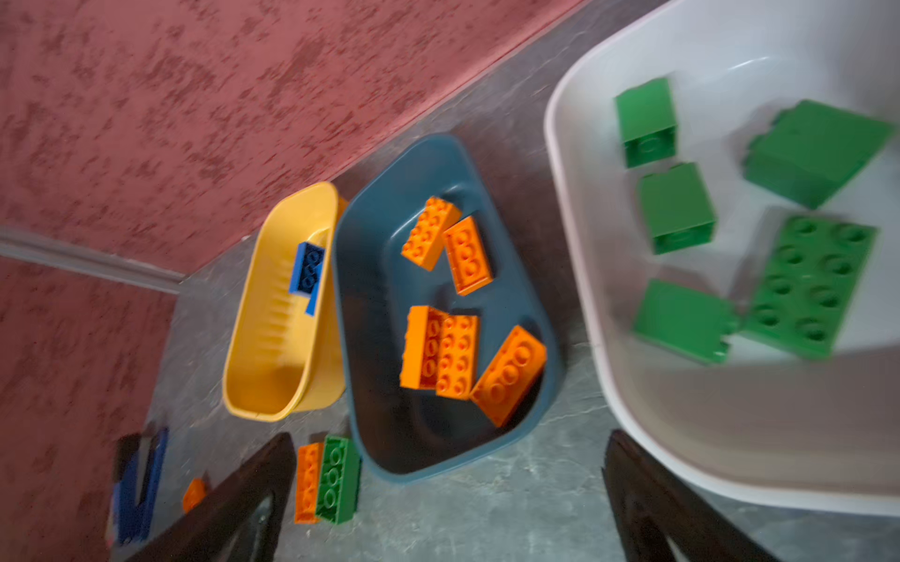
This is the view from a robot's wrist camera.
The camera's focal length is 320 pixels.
Q1. If the white tub @ [779, 430] stays put, does the gripper need to shift left to align with it? (yes/no)
A1. No

Q2. Which way should the gripper move sideways to get away from the yellow tub @ [282, 375], left or right?
A2. right

Q3. would the yellow tub @ [282, 375] travel farther from the camera or closer to it on its way to the white tub @ [779, 430]?
A3. closer

